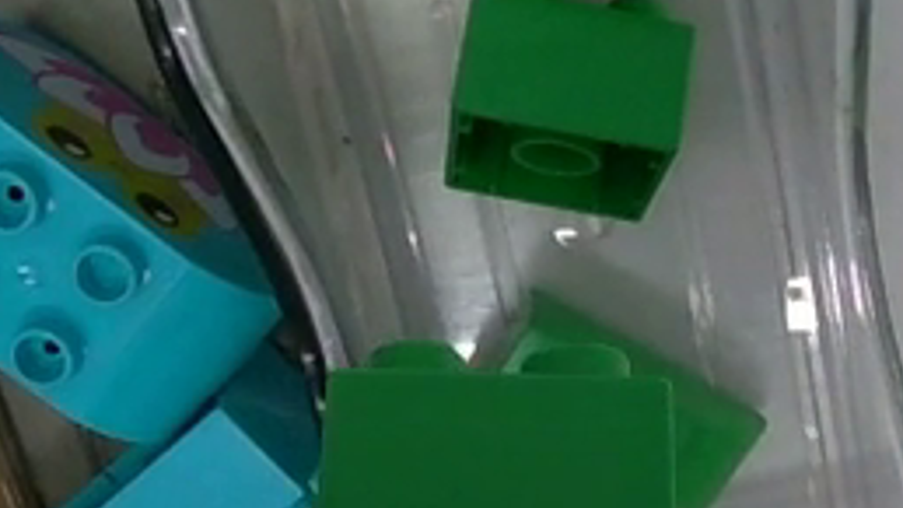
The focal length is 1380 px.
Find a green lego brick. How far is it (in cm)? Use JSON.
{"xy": [568, 89], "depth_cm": 18.7}
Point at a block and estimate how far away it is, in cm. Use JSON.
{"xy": [15, 194], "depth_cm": 18.6}
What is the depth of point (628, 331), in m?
0.236
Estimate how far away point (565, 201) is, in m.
0.205
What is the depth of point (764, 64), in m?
0.219
